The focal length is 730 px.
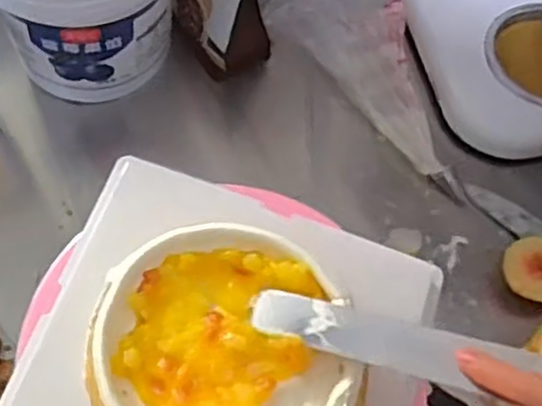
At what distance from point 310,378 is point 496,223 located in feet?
1.078

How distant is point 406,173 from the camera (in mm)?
770

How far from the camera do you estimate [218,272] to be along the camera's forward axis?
512 millimetres

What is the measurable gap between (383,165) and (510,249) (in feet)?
0.476

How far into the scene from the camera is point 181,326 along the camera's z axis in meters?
0.496

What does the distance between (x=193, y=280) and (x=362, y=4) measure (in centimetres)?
46.2

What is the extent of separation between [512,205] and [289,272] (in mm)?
336

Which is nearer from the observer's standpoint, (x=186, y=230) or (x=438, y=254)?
(x=186, y=230)

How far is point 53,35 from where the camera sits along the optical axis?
25.40 inches

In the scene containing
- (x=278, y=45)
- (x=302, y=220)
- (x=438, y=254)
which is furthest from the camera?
(x=278, y=45)

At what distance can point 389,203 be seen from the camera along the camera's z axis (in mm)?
785

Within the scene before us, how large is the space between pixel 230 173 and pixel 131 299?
39.3 centimetres

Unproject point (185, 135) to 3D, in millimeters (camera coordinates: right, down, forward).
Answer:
(-103, -81, 867)

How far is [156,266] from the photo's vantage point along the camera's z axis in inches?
19.94

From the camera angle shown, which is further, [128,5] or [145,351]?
[128,5]

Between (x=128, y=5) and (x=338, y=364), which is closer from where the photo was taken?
(x=338, y=364)

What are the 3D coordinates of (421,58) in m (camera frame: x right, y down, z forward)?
(0.159, -0.157, 0.813)

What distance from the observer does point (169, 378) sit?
48.1 centimetres

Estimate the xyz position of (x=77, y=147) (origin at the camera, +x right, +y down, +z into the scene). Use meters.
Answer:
(-0.228, -0.065, 0.836)

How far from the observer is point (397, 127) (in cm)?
76.9

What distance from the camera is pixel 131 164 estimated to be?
1.926 ft

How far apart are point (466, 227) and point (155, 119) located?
1.204ft

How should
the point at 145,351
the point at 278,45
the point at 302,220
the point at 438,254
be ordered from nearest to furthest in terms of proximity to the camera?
1. the point at 145,351
2. the point at 302,220
3. the point at 438,254
4. the point at 278,45
